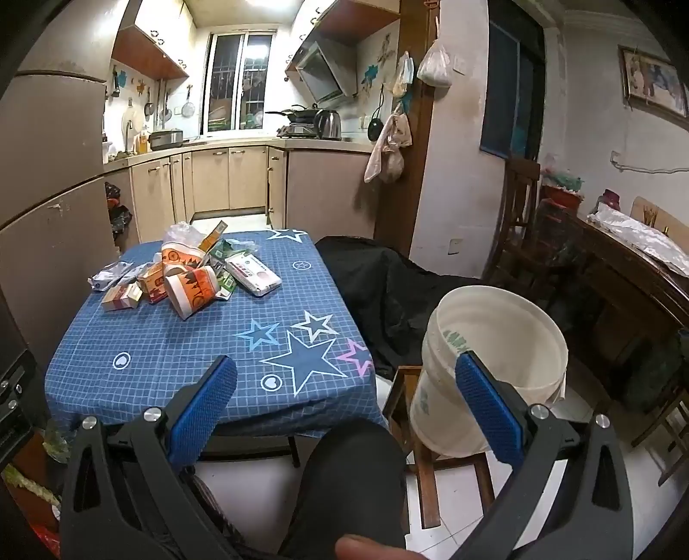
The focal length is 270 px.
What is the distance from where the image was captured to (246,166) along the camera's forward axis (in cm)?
233.6

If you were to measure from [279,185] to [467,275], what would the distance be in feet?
4.034

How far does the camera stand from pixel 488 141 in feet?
3.676

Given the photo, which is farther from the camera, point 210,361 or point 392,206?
point 392,206

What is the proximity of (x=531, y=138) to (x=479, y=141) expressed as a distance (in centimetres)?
85.6

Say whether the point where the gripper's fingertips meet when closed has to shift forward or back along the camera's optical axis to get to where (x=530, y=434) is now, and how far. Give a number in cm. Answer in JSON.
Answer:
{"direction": "back", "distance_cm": 7.2}

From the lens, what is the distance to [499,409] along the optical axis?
0.233ft

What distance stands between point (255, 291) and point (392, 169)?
2.931ft

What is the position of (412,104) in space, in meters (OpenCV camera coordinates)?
(0.287, -0.804, 0.959)

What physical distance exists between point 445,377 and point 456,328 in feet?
0.652

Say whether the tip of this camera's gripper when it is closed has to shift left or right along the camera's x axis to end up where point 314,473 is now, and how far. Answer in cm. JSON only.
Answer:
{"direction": "left", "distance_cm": 4.1}

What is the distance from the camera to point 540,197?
1394 mm

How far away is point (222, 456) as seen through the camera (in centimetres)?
59.1

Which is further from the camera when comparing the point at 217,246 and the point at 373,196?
the point at 373,196

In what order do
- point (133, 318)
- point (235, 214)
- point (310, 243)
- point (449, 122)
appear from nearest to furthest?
point (133, 318)
point (310, 243)
point (449, 122)
point (235, 214)

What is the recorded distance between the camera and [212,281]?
41.4 centimetres

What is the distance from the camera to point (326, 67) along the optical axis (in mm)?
1417

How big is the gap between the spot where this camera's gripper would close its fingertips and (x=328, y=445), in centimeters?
23.6

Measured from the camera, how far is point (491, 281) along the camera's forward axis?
1.571m

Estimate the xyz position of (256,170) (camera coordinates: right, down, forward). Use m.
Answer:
(-0.928, -1.153, 2.389)

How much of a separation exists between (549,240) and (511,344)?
4.686 ft

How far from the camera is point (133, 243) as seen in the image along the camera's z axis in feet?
3.352

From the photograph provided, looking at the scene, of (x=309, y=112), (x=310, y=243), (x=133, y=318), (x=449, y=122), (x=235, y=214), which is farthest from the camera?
(x=235, y=214)

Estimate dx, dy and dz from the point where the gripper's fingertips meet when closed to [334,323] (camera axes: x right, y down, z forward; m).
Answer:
(-0.023, 0.027, 0.300)

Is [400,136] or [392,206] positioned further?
[392,206]

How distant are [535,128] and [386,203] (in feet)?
4.643

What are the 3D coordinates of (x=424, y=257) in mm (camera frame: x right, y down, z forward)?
(402, -139, 1343)
